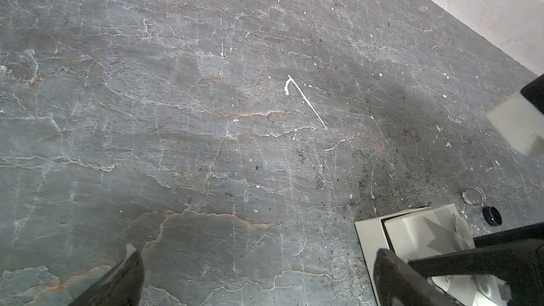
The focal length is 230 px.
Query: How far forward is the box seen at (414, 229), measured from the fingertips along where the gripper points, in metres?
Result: approx. 0.067 m
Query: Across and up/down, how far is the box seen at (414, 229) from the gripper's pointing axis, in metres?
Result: 0.118 m right; 0.053 m down
